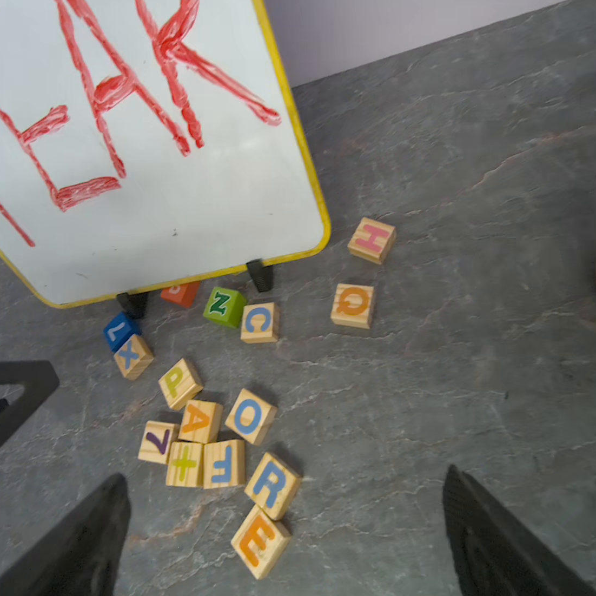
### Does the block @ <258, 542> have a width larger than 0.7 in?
yes

